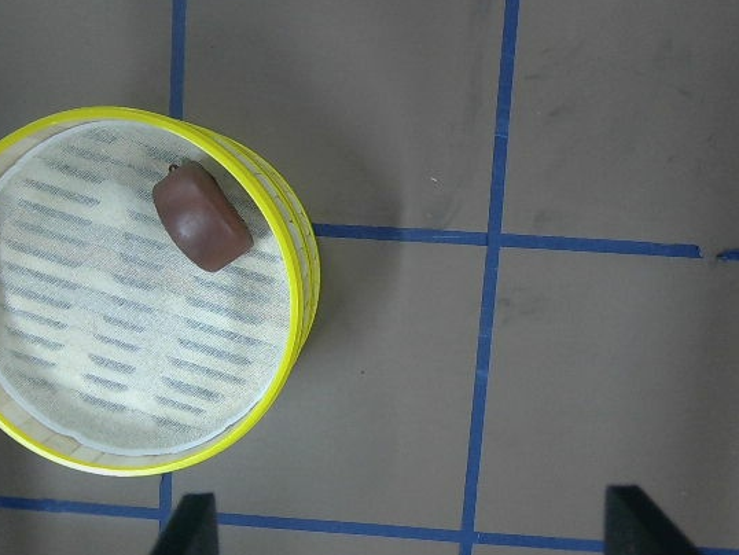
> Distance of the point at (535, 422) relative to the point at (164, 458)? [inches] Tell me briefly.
About 10.8 in, straight-line.
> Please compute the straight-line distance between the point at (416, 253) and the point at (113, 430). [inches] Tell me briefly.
It's about 9.6 in.
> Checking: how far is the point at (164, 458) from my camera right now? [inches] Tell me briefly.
That's 15.8 in.
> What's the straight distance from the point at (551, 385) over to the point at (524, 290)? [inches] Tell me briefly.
The distance is about 3.0 in.
